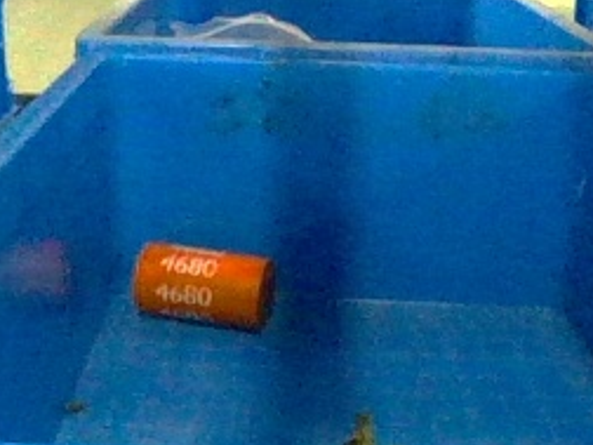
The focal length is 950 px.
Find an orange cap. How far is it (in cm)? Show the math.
Position in the image: (208, 286)
Opposite edges: (136, 276), (271, 296)
Size in pixels = sqrt((271 - 136)^2 + (296 - 276)^2) = 136 px
Actual size ≈ 8.3 cm
Distance from the camera = focal length * actual size / size in pixels = 950 * 8.3 / 136 = 58.0 cm
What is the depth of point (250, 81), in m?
0.572
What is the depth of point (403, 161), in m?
0.587
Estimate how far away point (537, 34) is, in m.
0.775
